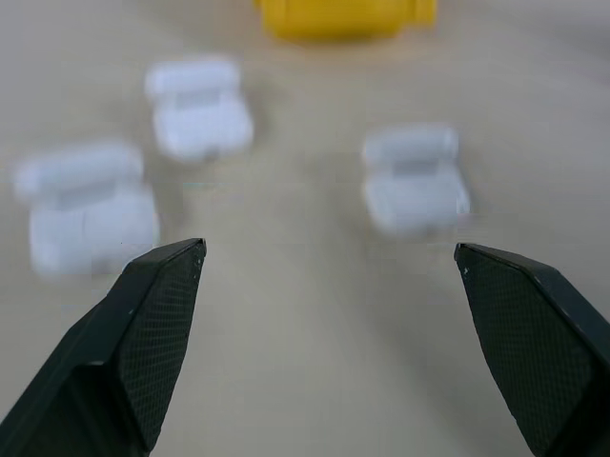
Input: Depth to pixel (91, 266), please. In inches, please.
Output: 6.1 in.
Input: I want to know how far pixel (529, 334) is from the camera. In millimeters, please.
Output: 70 mm.
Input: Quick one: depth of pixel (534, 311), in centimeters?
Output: 6.9 cm.
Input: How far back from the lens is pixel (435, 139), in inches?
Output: 8.1 in.
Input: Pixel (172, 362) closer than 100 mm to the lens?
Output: Yes.
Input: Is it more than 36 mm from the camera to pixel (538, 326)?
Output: Yes.
